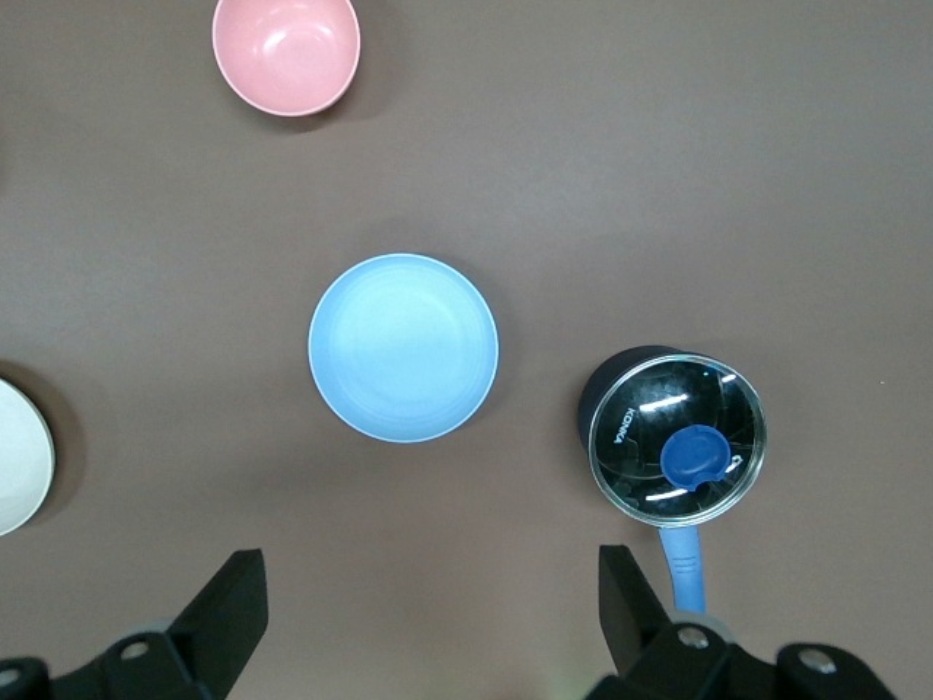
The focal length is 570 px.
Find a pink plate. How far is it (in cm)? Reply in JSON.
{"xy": [286, 54], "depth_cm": 56.6}
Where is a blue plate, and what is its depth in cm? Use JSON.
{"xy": [403, 341], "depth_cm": 61.5}
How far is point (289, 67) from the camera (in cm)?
56.8
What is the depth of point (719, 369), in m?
0.551
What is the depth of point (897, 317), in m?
0.608
